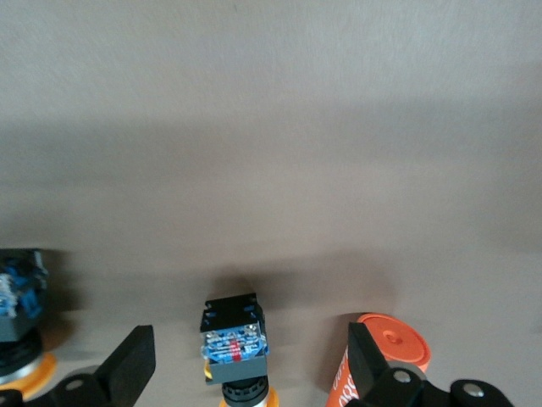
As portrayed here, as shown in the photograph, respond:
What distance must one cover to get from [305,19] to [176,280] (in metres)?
0.16

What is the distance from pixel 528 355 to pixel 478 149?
0.581 feet

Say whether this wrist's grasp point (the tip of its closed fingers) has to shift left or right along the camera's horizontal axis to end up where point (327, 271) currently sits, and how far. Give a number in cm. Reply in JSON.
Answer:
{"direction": "right", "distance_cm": 4.4}

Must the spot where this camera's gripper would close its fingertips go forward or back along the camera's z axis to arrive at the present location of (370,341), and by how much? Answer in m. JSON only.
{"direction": "back", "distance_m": 0.034}

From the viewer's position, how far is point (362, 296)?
0.21 m

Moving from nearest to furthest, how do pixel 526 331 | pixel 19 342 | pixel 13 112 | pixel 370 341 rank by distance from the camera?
pixel 370 341, pixel 13 112, pixel 19 342, pixel 526 331

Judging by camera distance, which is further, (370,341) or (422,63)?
(422,63)

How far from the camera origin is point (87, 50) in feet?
0.48

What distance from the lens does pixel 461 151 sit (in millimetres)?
184

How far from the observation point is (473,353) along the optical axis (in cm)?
24.2

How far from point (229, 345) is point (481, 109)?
19.0cm

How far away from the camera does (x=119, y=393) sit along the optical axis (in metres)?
0.12

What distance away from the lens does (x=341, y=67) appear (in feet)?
0.53

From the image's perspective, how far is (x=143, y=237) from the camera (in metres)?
0.18

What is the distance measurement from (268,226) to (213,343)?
7.3 centimetres

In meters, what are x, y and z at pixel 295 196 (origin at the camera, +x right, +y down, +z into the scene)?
(0.012, -0.006, 0.183)

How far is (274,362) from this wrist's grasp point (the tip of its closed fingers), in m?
0.08

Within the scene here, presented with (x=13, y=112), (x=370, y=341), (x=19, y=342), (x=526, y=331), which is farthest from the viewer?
(x=526, y=331)

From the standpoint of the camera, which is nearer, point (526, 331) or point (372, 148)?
point (372, 148)

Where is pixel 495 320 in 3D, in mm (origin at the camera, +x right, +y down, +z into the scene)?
(159, 81, 233)

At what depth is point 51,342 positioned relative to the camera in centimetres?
20.1

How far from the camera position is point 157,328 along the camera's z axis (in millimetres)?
205

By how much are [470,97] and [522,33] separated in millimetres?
37

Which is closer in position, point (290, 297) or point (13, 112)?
point (13, 112)

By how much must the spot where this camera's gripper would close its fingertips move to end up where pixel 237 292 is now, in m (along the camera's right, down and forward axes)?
(-0.012, -0.010, 0.038)

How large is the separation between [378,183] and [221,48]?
10.8 cm

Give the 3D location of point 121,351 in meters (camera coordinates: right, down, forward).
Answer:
(-0.058, 0.055, 0.124)
